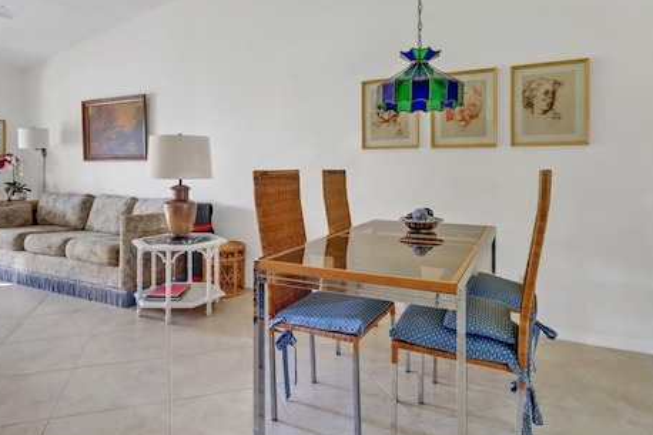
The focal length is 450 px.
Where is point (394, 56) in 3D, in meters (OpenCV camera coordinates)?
(0.50, -1.21, 3.41)

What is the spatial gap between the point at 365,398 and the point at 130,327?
6.01 ft

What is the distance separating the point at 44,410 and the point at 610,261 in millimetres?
3227

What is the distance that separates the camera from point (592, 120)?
290 centimetres

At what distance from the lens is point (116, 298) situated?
3606 mm

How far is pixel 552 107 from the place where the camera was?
2.98 meters

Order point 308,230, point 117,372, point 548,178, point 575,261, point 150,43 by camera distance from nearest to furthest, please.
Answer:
1. point 548,178
2. point 117,372
3. point 575,261
4. point 308,230
5. point 150,43

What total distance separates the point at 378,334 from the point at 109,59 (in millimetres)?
4130

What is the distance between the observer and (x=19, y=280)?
4.23 metres

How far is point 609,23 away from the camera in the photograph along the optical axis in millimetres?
2810

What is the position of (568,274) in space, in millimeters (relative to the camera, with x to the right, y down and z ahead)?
(1556, 367, 3054)

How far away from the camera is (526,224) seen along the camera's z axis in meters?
3.12

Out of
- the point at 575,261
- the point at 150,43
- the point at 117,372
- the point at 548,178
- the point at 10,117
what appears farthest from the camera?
the point at 10,117

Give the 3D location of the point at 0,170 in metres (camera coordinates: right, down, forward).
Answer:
(-3.95, -0.57, 5.24)

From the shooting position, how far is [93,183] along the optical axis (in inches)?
202

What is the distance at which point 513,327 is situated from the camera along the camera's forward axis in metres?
1.72

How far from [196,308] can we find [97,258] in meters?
0.97

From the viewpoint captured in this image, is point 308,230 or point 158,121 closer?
point 308,230

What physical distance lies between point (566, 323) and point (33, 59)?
20.2ft

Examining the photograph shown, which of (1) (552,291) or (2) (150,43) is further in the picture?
(2) (150,43)

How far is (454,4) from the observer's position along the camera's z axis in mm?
3189

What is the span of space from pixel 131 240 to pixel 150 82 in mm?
1919

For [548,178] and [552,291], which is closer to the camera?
[548,178]
